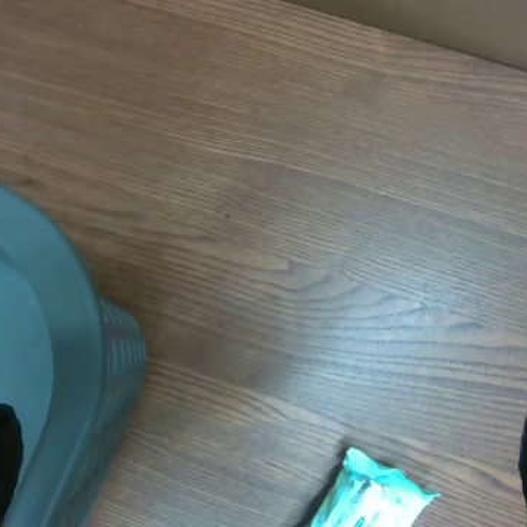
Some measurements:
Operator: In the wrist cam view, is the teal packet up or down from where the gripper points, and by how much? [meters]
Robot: down 0.270 metres
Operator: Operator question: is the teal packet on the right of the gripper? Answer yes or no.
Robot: yes
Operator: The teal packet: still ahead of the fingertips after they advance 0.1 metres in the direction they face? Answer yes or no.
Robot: yes
